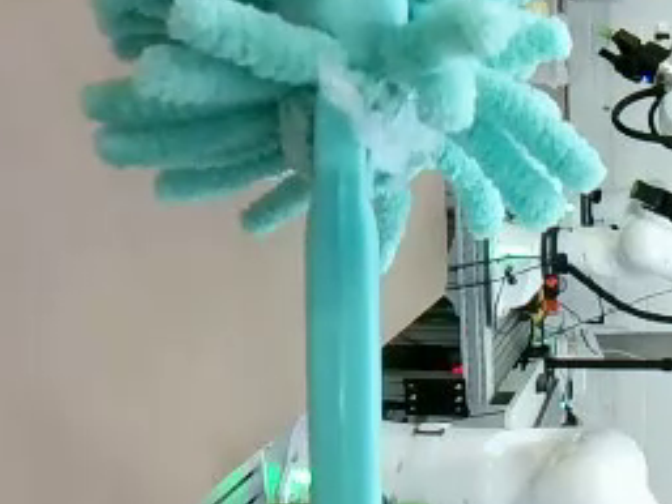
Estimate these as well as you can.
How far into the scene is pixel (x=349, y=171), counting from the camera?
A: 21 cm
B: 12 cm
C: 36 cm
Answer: B
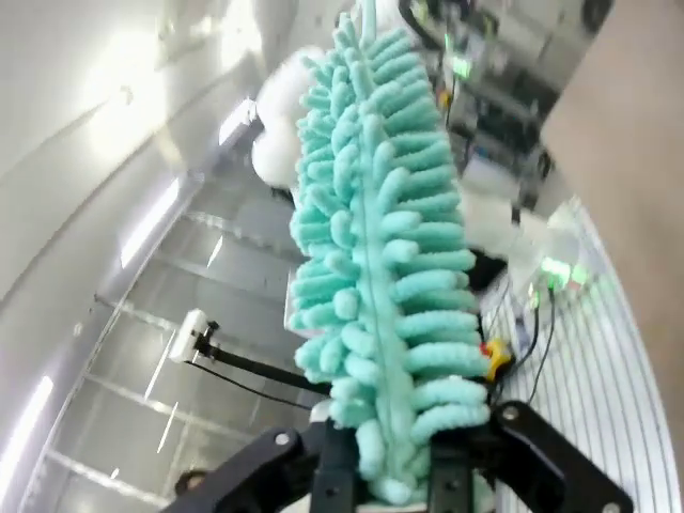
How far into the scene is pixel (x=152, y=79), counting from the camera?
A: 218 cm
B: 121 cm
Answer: A
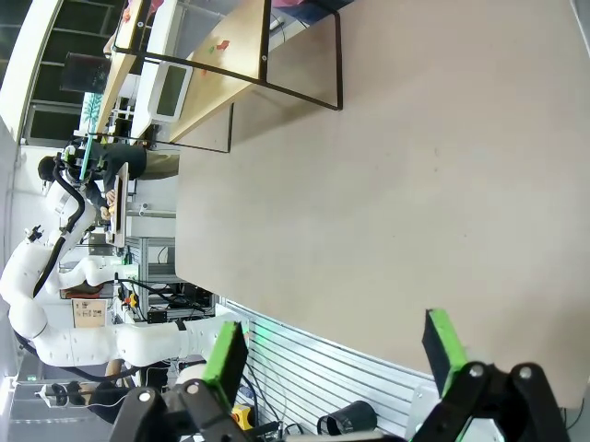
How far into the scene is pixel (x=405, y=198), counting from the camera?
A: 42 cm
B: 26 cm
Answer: A
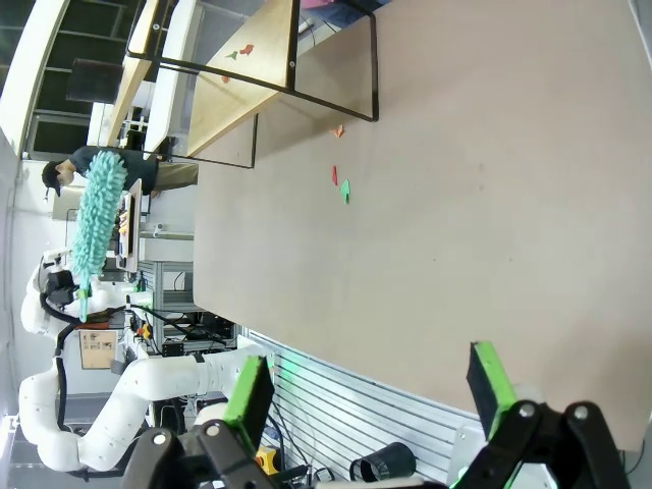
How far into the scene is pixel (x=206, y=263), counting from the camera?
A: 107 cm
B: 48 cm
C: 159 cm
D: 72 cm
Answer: A
